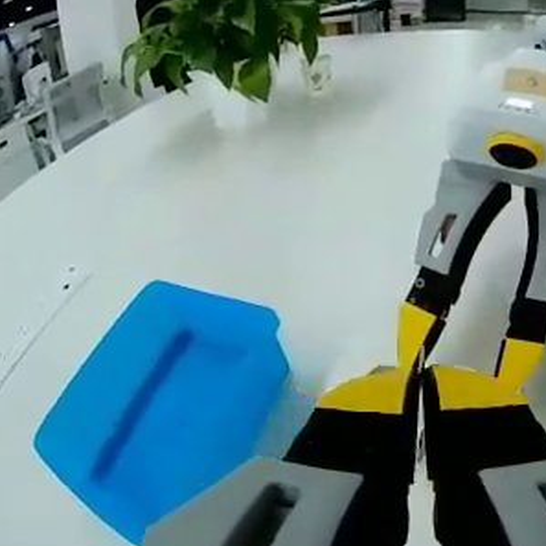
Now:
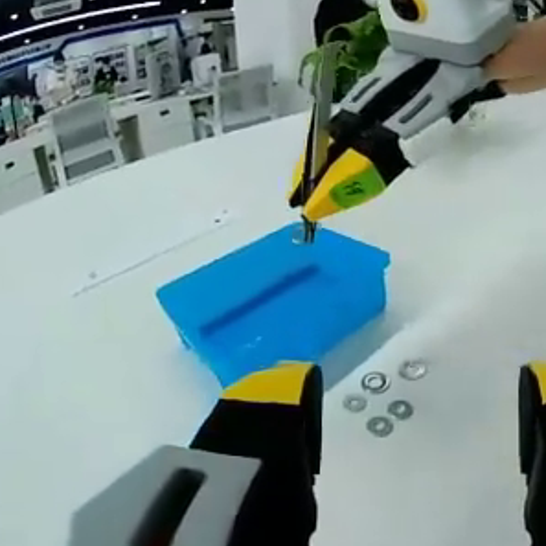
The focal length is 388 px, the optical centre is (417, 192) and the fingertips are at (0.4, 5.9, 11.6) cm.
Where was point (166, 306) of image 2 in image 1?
[48, 459]
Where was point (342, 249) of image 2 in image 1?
[219, 310]
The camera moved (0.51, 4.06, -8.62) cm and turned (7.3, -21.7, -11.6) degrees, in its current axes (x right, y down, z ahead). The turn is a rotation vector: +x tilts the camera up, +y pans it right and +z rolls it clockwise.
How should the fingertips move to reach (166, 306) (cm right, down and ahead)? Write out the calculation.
In image 1: (48, 459)
Lens distortion: too large to triangulate
Estimated depth ≈ 23.9 cm
Right of the camera ≈ -18.9 cm
Down from the camera ≈ 8.6 cm
From the fingertips = (right, down, depth) - fingertips = (-18.9, 8.6, 23.9) - (0.4, 5.9, 11.6) = (-19.3, 2.7, 12.3) cm
Between the fingers? no
